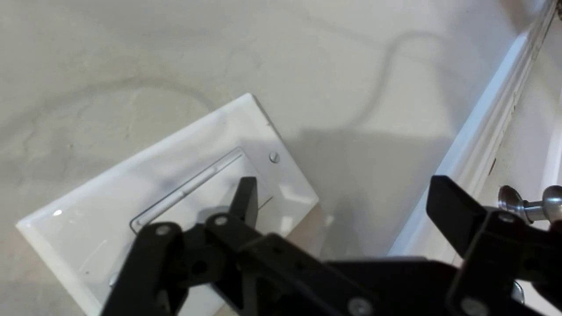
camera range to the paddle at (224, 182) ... 16 centimeters
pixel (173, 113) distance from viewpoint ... 16 centimeters
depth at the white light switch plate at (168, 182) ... 15 centimeters
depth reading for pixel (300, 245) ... 19 centimeters
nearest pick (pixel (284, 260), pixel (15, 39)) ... pixel (284, 260)
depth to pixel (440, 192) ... 15 centimeters
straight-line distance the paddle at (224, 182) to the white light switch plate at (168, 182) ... 3 centimeters
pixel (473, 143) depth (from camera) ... 34 centimeters
